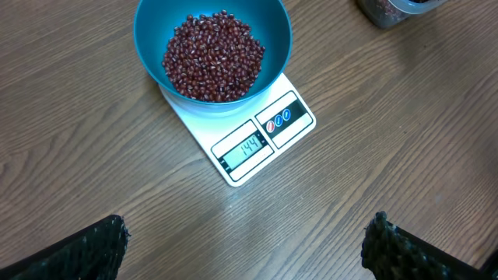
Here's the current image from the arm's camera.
[INFO] the blue bowl at [161, 15] lateral offset from the gripper axis: Left: 10 centimetres.
[INFO] the display at [251, 145] distance along gripper axis: 23 centimetres.
[INFO] the blue bowl at [161, 15] forward separation from fingertips along the tool axis: 26 centimetres.
